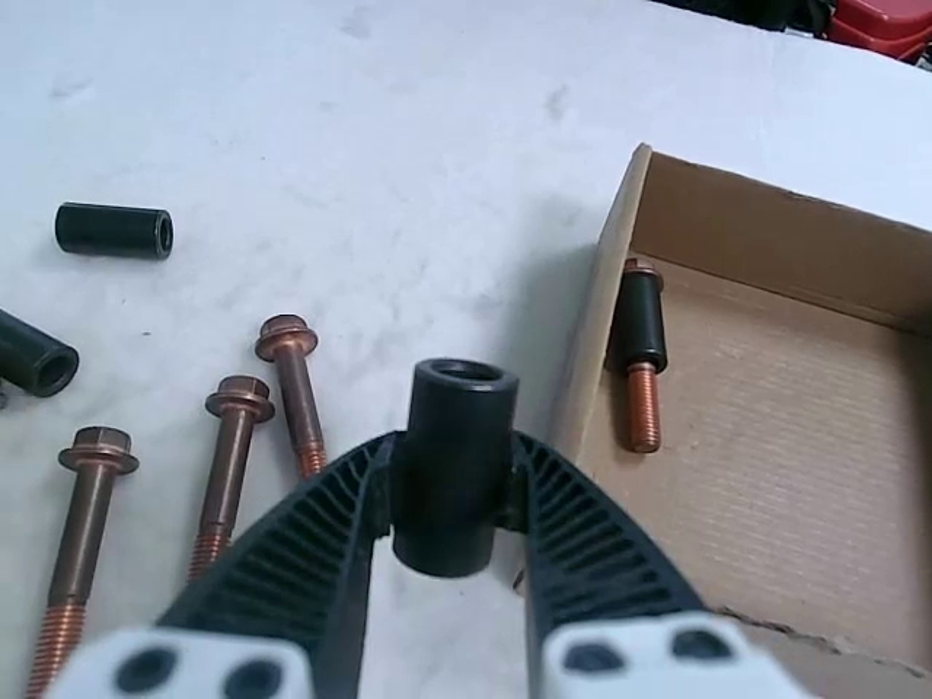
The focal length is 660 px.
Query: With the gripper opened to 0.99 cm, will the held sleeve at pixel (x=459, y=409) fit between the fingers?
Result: no
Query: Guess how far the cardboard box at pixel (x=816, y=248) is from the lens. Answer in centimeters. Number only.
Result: 24.5
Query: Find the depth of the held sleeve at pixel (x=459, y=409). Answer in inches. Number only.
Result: 4.6
